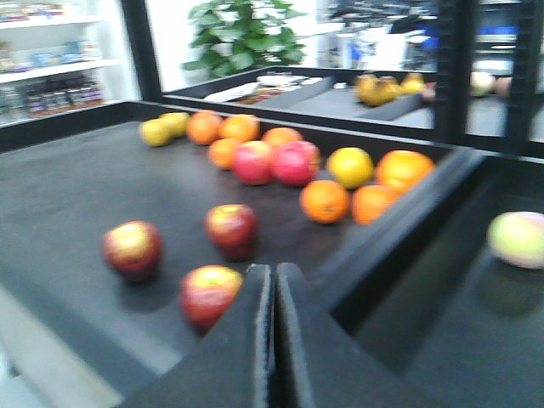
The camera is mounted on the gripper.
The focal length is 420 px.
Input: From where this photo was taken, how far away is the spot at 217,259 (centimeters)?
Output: approximately 64.3 centimeters
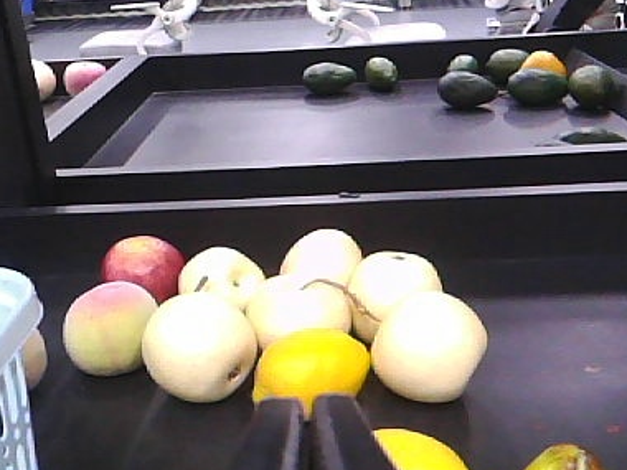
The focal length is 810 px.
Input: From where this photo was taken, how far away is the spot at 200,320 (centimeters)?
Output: approximately 59.9 centimeters
